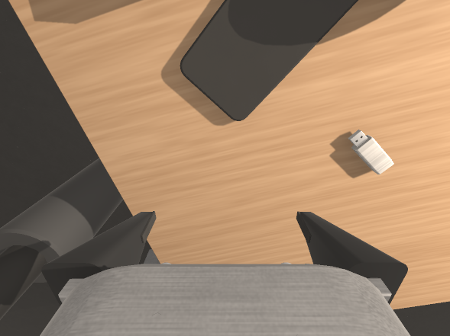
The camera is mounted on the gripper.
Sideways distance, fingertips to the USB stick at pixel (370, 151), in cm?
13.9 cm right, approximately.
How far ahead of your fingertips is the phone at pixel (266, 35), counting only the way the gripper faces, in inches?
3.7 in along the approach axis.
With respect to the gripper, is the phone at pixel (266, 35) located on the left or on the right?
Right, I think.
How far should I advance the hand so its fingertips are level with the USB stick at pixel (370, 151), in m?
Something like 0.091 m.
